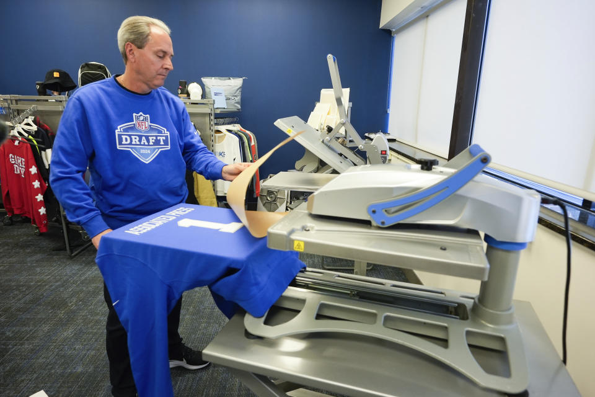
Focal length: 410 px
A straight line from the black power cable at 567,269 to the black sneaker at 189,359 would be 1.75 metres long.
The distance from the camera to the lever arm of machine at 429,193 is 0.95 metres.
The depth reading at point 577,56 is 1.80 metres.
